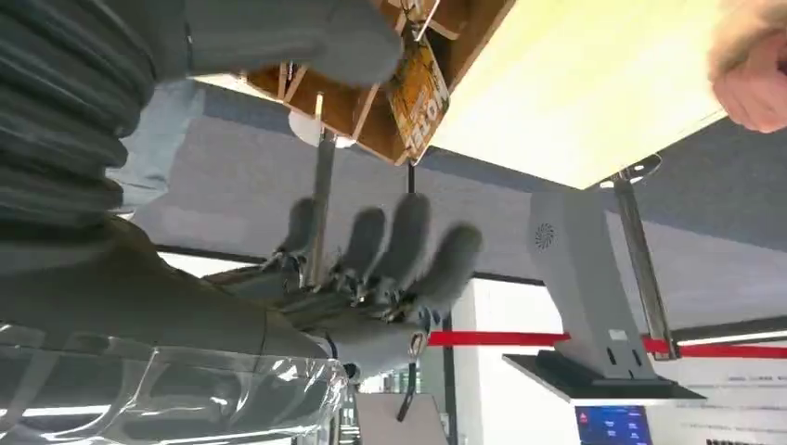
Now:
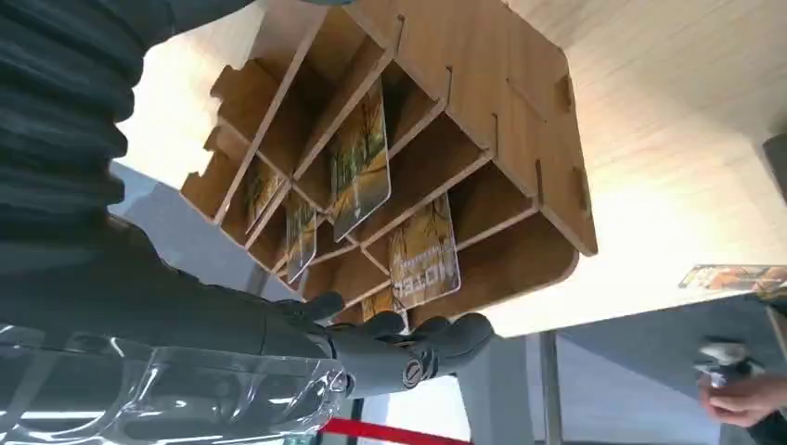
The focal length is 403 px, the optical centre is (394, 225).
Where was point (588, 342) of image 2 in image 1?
[678, 219]
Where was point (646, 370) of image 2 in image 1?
[752, 237]
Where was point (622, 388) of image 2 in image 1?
[724, 263]
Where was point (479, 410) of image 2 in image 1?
[568, 298]
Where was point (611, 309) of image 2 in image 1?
[713, 107]
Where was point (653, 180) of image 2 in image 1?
out of view
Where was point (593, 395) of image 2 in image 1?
[691, 277]
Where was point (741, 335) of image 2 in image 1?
out of view
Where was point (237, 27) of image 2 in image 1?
out of view
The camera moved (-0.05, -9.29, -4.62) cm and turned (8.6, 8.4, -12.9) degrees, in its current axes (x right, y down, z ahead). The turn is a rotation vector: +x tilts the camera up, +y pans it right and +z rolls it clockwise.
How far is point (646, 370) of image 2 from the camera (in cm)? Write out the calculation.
Same point in image 1: (752, 237)
Lens distortion: small
With the camera's turn undone = (752, 237) rotated by (-8.6, -8.4, 12.9) degrees = (650, 361)
Shift in y = 361 - 370 = -9 px, too small to triangulate
Estimated depth ≈ 304.5 cm
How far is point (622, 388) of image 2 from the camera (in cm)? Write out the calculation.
Same point in image 1: (724, 263)
Lens distortion: small
With the camera's turn undone = (724, 263) rotated by (-8.6, -8.4, 12.9) degrees = (624, 381)
Shift in y = 381 - 388 = -7 px, too small to triangulate
Estimated depth ≈ 354.1 cm
